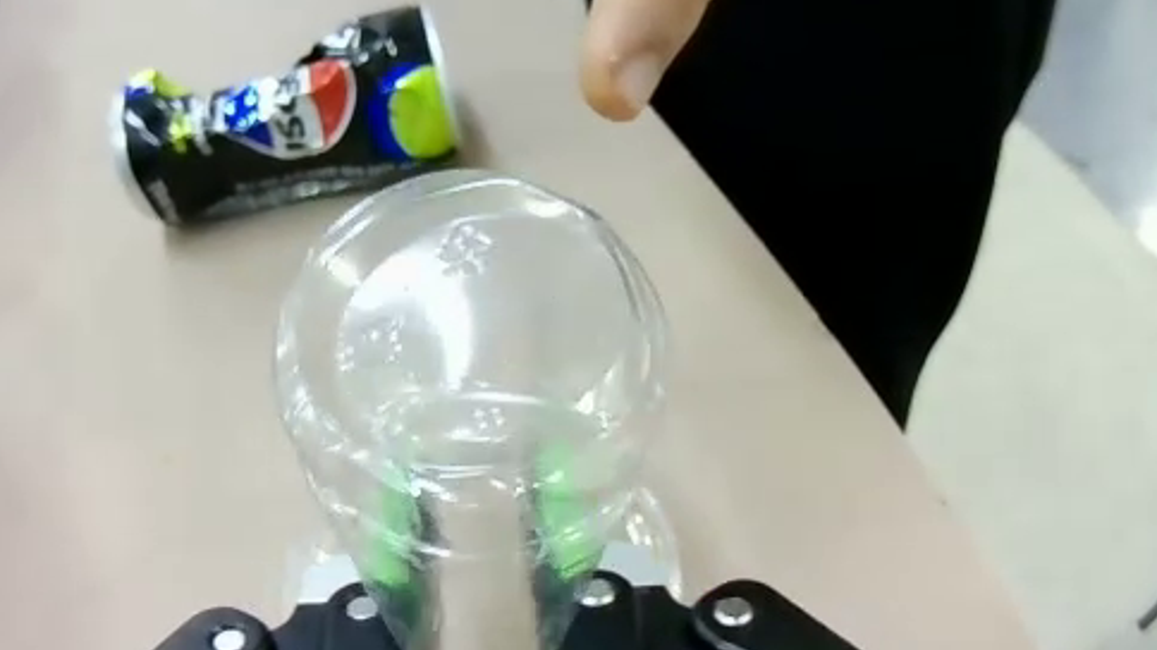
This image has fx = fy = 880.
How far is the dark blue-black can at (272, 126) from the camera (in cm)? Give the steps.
Real span ≈ 10.7 cm
Opposite edges: (122, 165), (449, 82)
Span in pixels = √((449 - 122)² + (165 - 82)²) = 337 px
Distance = focal length × real span / span in pixels = 880 × 10.7 / 337 = 27.9 cm
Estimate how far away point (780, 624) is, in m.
0.09
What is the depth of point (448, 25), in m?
0.35
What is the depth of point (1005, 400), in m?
1.07
